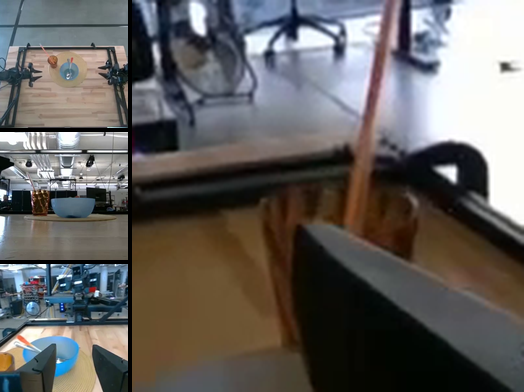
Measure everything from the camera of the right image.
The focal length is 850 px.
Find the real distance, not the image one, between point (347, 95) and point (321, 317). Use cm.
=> 404.3 cm
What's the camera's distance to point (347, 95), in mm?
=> 4116 mm
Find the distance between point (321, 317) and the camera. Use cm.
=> 10.2 cm
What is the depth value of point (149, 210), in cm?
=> 79.7 cm
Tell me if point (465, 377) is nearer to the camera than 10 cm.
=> yes
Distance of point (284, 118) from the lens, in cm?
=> 377.9 cm
